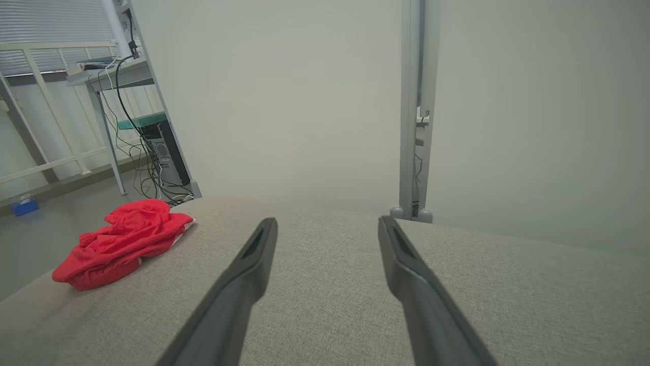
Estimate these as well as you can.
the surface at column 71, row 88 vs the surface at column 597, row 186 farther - The surface at column 71, row 88.
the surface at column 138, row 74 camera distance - 1009 millimetres.
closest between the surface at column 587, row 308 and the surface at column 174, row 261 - The surface at column 587, row 308.
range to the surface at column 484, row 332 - 223 millimetres.
